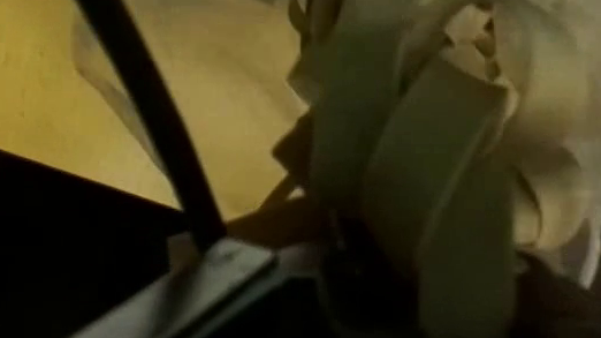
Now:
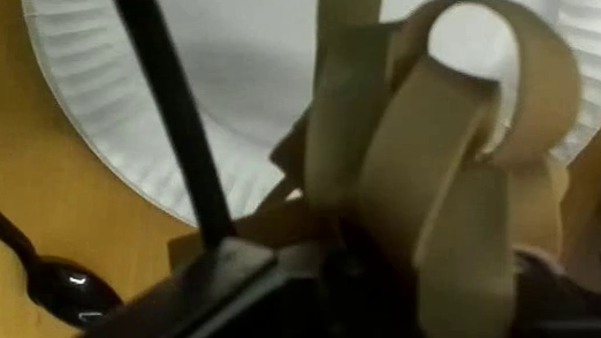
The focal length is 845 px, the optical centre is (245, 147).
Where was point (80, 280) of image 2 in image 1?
out of view
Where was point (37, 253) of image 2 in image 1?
out of view
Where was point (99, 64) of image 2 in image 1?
out of view
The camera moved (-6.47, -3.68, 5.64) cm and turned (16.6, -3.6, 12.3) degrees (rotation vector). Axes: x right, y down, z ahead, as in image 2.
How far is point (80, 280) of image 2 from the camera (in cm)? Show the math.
Match in image 1: out of view, so can't triangulate
Estimated depth ≈ 40.9 cm
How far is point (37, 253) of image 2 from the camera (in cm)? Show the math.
Match in image 1: out of view, so can't triangulate
Estimated depth ≈ 41.3 cm
